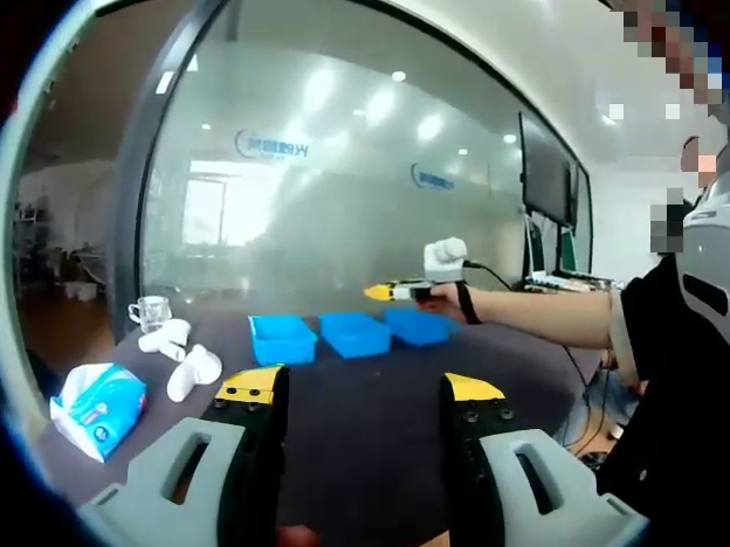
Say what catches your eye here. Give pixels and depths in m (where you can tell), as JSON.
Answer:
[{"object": "tissue pack", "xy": [101, 407]}, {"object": "glass cup", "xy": [152, 311]}, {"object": "dark table", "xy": [362, 451], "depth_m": 0.224}, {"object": "worktop", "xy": [373, 428], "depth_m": 0.267}]

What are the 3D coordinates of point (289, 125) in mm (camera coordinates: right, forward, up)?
(-243, 664, 470)

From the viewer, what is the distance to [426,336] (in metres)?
0.565

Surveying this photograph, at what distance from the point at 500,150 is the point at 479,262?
701 millimetres

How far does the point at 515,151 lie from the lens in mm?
1247

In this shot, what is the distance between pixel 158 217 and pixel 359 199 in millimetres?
662

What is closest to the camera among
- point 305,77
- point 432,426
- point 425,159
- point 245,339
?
point 432,426

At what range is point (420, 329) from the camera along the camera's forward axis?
1.822ft

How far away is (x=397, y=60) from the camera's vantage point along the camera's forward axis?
0.793m

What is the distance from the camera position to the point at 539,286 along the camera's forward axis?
72.4 cm

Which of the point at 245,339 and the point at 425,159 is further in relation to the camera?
the point at 425,159

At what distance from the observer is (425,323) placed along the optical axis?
0.670 m

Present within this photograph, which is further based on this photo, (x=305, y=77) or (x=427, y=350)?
(x=305, y=77)

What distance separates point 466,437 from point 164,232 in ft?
2.630

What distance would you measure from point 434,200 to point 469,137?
1.500ft

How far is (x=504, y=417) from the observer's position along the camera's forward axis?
0.212 ft

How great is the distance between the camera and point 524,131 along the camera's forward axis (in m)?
0.640

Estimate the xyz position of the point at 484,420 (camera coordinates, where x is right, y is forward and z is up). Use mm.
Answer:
(40, 66, -50)
